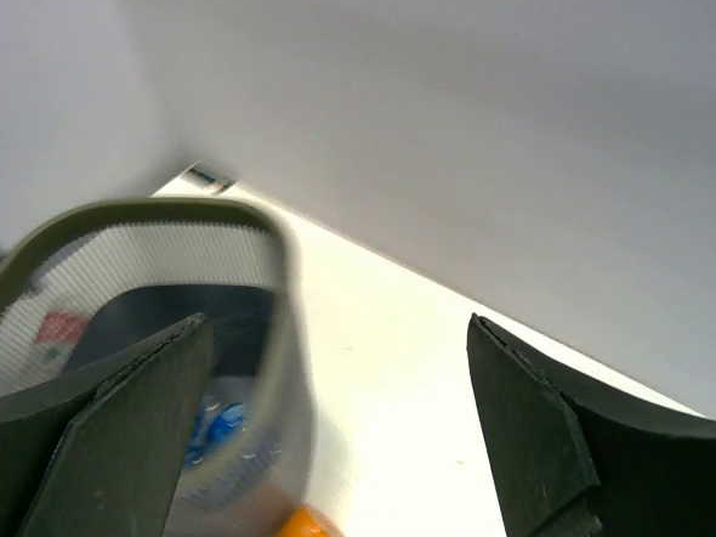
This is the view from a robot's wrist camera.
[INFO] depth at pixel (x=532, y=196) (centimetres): 52.0
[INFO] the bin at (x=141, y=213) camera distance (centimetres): 43.4
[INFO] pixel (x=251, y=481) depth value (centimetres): 35.3
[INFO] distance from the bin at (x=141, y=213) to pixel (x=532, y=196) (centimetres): 39.9
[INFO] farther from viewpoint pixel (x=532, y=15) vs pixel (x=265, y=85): pixel (x=265, y=85)
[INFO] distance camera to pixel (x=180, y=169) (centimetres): 97.5
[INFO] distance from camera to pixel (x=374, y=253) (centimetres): 77.2
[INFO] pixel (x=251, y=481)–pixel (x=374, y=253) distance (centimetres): 47.0
